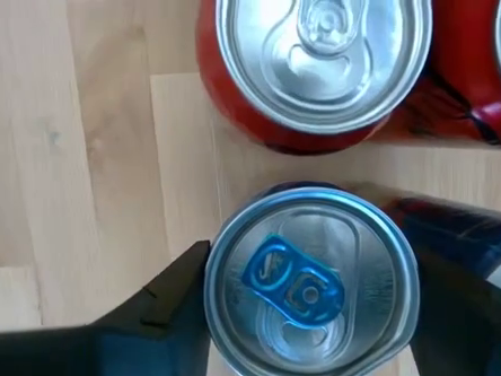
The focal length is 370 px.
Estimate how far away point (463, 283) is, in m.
0.078
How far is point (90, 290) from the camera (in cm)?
25.9
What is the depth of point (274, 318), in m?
0.084
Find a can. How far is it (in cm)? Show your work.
Position in the image: (313, 286)
Edges: (216, 346), (399, 229)
Span in the image = √((399 − 216)² + (346 − 229)²) = 217 px
Physical span ≈ 4.9 cm
Depth = focal length × physical span ÷ span in the image = 370 × 4.9 ÷ 217 = 8.4 cm
